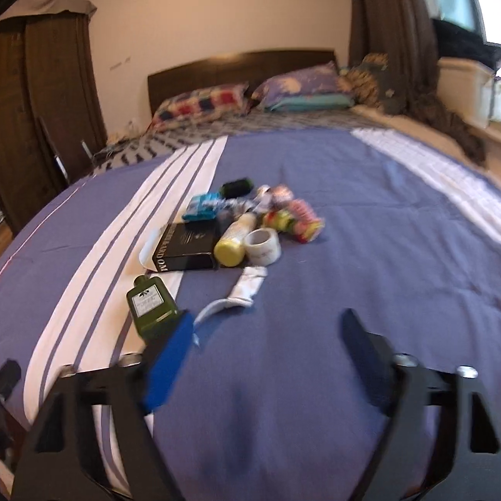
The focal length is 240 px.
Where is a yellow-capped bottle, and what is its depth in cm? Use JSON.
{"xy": [234, 241], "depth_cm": 24.4}
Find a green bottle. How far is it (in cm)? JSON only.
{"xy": [152, 306], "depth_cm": 17.8}
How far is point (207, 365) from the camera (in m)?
0.16
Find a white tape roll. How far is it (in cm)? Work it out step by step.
Pixel: (263, 246)
Endpoints: (257, 229), (267, 266)
Apparent size = √((267 − 257)² + (266 − 229)²) = 38 px
Real size ≈ 4.1 cm
Distance = focal length × real size ÷ apparent size = 240 × 4.1 ÷ 38 = 25.9 cm
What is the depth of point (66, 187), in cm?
114.9
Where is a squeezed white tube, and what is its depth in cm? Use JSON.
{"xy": [247, 287], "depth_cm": 21.4}
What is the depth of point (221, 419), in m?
0.13
